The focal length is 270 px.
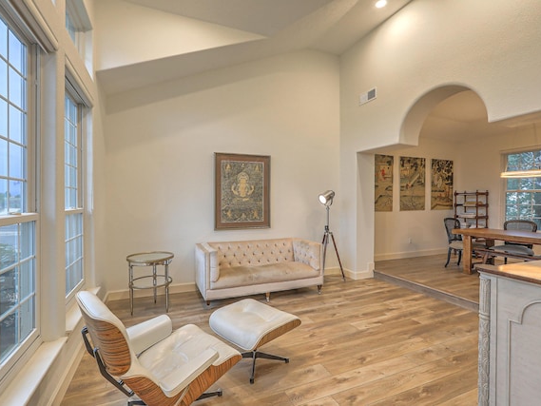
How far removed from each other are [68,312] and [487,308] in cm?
307

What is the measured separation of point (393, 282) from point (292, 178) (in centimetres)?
245

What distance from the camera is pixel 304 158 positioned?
494 centimetres

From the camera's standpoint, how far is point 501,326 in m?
1.60

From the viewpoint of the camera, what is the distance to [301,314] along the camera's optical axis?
338cm

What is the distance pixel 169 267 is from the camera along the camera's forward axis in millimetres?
4049

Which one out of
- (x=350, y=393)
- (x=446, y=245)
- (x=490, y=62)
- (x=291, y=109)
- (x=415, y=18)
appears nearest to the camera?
(x=350, y=393)

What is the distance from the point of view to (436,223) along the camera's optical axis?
6.89 m

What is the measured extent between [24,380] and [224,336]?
1.28 meters

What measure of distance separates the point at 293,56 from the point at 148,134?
2839mm

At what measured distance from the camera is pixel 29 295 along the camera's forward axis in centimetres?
168

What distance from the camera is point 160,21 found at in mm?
3262

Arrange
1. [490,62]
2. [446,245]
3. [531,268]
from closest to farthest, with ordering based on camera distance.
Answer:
[531,268]
[490,62]
[446,245]

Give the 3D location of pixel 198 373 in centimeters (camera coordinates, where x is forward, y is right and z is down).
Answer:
(149, -40, 94)

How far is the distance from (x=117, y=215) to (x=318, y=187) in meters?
3.34

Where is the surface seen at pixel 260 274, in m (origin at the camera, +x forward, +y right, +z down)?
(3.73, -0.15, 0.98)

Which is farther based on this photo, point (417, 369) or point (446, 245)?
point (446, 245)

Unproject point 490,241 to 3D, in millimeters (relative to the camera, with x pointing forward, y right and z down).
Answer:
(5150, 4056, 720)

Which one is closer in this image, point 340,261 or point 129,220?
point 129,220

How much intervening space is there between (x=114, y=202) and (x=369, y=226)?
4174 mm

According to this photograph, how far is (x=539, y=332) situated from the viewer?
1.44 m

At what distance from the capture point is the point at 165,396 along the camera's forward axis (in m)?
1.40

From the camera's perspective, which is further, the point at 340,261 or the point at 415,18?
the point at 340,261
